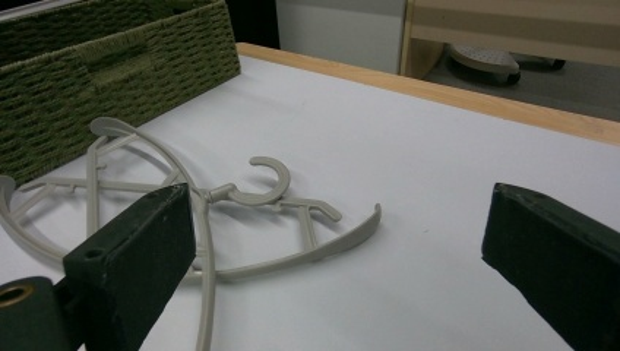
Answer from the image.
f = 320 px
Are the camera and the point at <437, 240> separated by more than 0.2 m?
yep

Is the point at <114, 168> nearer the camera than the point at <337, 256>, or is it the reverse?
the point at <337, 256>

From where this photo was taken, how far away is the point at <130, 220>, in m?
0.072 m

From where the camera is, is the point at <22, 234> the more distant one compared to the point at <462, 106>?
nope

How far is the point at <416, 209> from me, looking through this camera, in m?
0.298 m

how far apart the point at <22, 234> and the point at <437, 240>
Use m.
0.387 m

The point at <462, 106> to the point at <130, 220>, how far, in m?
0.472 m

